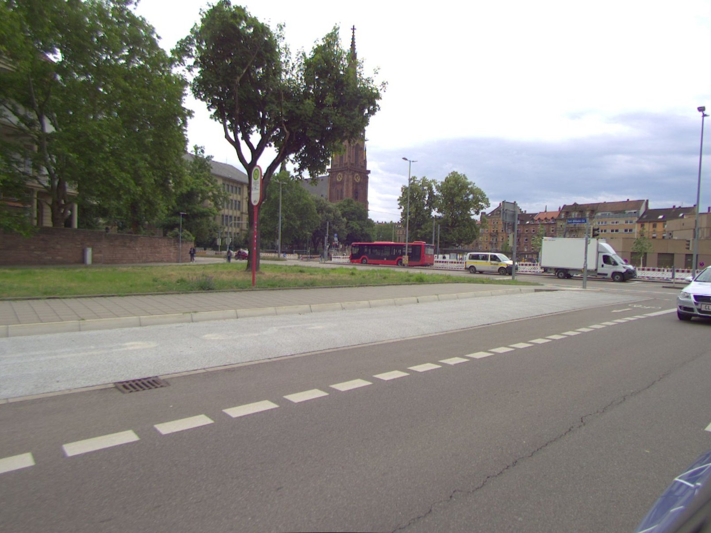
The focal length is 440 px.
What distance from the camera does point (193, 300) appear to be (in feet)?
33.9

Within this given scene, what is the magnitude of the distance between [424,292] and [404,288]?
1.13 m

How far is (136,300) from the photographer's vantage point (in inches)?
388

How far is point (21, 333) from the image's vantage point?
6.85m

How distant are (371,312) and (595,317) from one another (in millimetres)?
5731

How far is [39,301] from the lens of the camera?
9085 mm

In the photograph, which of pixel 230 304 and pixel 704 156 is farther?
pixel 704 156

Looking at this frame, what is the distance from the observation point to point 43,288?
34.2 ft

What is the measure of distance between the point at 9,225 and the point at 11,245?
2813 mm

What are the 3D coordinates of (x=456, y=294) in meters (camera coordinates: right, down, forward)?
(3.31, 0.88, 14.76)

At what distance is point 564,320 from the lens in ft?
36.4

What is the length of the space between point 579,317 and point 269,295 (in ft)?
26.5

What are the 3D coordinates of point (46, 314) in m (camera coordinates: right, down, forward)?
(-5.63, 0.84, 7.78)

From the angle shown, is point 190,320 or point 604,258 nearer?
point 190,320

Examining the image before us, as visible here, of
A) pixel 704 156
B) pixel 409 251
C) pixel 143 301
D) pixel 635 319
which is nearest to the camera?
pixel 143 301

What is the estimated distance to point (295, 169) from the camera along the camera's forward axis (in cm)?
1908

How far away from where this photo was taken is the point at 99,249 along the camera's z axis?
3095cm

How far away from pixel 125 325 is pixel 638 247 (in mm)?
54903

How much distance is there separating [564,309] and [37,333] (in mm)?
12805

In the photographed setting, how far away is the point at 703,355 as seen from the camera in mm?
7313

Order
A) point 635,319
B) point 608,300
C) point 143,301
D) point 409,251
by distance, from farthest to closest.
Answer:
point 409,251 → point 608,300 → point 635,319 → point 143,301

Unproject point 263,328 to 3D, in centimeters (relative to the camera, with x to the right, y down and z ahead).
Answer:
(-178, 116, 848)

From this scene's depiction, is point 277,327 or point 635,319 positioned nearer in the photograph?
point 277,327
